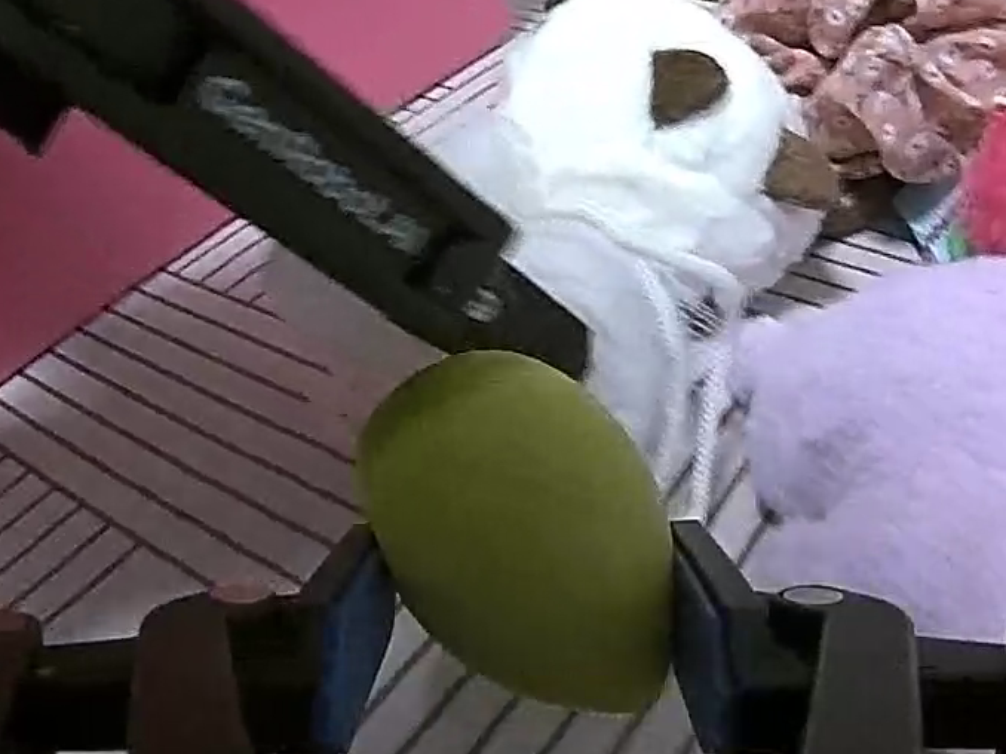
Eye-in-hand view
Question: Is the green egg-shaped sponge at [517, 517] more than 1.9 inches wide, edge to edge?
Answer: No.

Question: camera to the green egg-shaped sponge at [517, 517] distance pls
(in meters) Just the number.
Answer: 0.133

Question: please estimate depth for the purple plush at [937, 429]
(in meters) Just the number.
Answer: 0.172

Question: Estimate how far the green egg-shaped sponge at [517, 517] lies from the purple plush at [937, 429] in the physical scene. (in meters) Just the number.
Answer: 0.080

